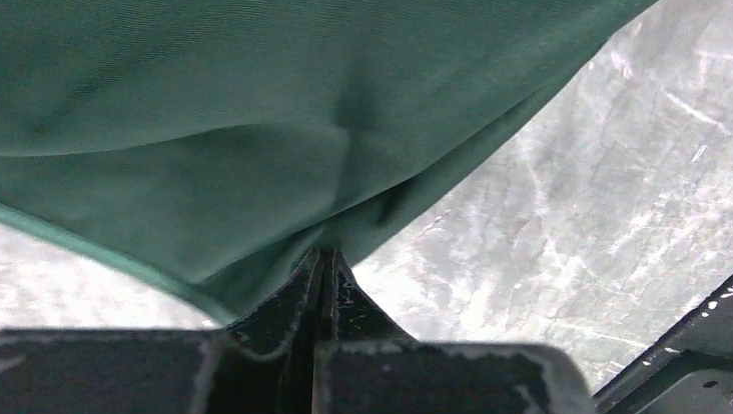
Depth check: which is nearer the camera, point (x=730, y=289) or point (x=409, y=80)?
=> Point (x=409, y=80).
camera to point (x=732, y=4) distance pls
Use meters.
=> Roughly 0.120m.
what is distance of point (x=478, y=292) to the camera
Use meters.
=> Roughly 0.185m.
Which of the two, point (x=298, y=298) or point (x=235, y=213), is further from the camera?
=> Point (x=235, y=213).
Estimate the distance between the camera and point (x=73, y=82). Use meters.
=> Roughly 0.125m.
Point (x=409, y=80) and point (x=235, y=213): distance (meters)?
=> Roughly 0.077m.
